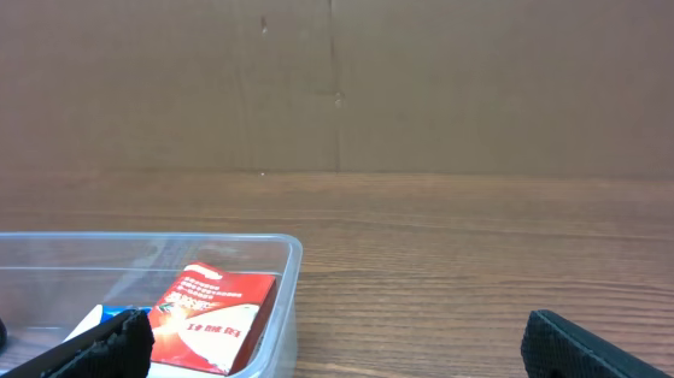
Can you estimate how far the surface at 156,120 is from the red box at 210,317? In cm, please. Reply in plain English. Measured point to point, the red box at 210,317 and the surface at 156,120 are 49.9 cm apart.
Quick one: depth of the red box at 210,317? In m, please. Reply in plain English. The camera is separated from the red box at 210,317 by 0.254 m.
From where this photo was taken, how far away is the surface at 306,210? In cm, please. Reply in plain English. From the viewpoint of this photo, the surface at 306,210 is 53.7 cm away.
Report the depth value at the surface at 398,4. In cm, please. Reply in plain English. The surface at 398,4 has a depth from the camera of 52.7 cm.
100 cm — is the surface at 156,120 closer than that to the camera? yes
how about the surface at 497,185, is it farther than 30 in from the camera no
